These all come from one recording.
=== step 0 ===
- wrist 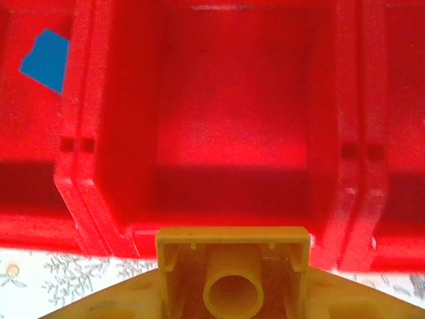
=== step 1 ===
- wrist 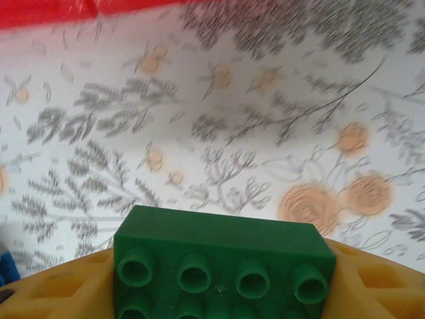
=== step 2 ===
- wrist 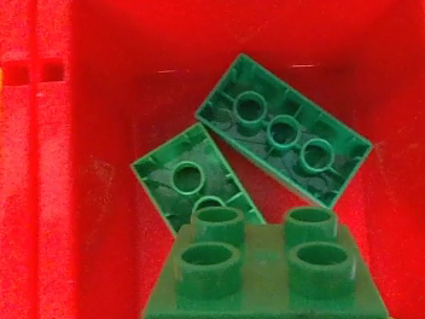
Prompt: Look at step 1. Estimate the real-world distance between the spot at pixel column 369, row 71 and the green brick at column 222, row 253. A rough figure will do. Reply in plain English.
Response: The Euclidean distance from the spot at pixel column 369, row 71 to the green brick at column 222, row 253 measures 16 centimetres.

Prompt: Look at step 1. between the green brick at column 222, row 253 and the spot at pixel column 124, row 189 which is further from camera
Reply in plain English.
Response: Between the green brick at column 222, row 253 and the spot at pixel column 124, row 189, the greater distance from the camera belongs to the spot at pixel column 124, row 189.

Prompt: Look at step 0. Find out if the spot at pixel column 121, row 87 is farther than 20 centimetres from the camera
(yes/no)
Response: No

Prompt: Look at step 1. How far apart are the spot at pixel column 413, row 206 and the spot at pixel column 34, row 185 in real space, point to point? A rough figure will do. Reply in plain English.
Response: The direct distance between the spot at pixel column 413, row 206 and the spot at pixel column 34, row 185 works out to 25 centimetres.

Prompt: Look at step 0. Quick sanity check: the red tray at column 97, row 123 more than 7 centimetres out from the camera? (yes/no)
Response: Yes

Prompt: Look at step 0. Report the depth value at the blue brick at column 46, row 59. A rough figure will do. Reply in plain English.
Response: The estimated depth of the blue brick at column 46, row 59 from the camera is 21 centimetres.

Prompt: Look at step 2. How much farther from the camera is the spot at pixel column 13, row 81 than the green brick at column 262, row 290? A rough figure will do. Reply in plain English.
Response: The range offset of the spot at pixel column 13, row 81 beyond the green brick at column 262, row 290 is 7 centimetres.

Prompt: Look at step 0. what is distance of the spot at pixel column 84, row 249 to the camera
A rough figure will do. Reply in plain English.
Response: The camera's distance to the spot at pixel column 84, row 249 comes out to 19 centimetres.

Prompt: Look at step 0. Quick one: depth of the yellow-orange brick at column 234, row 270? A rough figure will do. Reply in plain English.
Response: The depth at the yellow-orange brick at column 234, row 270 is 7 centimetres.

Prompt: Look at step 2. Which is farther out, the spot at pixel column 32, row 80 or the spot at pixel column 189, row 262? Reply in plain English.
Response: Comparing the spot at pixel column 189, row 262 and the spot at pixel column 32, row 80, the more distant object is the spot at pixel column 32, row 80.

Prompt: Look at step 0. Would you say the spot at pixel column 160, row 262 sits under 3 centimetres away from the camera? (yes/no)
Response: No

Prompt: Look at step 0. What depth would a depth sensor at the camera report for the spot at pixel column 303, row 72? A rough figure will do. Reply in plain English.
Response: From where the picture was taken, the spot at pixel column 303, row 72 is about 22 centimetres away.

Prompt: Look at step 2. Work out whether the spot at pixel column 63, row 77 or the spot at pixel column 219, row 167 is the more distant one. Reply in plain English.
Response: Between the spot at pixel column 219, row 167 and the spot at pixel column 63, row 77, the one that lies farther from the camera is the spot at pixel column 219, row 167.

